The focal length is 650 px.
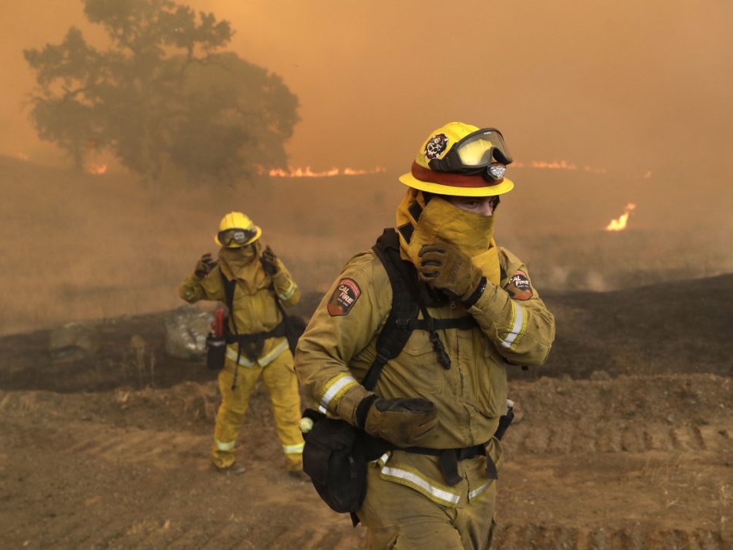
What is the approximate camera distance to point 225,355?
19.2ft

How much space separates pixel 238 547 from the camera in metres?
4.57

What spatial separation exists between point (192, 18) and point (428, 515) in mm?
19850

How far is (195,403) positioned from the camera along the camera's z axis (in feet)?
24.9

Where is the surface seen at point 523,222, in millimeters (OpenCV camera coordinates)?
(5802, -1928, 23920)

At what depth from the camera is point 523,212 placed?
2462 cm

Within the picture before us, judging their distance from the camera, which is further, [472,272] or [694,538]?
[694,538]

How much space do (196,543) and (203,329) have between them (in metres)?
5.32

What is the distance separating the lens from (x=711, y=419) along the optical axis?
6.18 meters

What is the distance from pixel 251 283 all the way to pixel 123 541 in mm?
2226

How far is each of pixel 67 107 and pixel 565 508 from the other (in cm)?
1889

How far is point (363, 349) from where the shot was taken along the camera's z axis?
8.17ft

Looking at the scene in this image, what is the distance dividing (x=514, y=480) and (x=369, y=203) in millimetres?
19120

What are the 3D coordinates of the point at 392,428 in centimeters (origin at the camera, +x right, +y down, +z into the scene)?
(9, 51, 217)

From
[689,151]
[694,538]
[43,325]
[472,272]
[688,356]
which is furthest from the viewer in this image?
[689,151]

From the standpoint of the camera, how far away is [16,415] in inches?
295

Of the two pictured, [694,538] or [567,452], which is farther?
[567,452]

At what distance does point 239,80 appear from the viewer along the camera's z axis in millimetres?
20121

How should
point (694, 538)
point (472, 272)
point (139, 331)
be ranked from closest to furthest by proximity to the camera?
point (472, 272) → point (694, 538) → point (139, 331)

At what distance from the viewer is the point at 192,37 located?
19686 mm

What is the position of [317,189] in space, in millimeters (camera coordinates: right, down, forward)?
(-1794, -3140, 23966)

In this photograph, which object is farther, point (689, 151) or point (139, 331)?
point (689, 151)

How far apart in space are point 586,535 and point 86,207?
19.7 metres
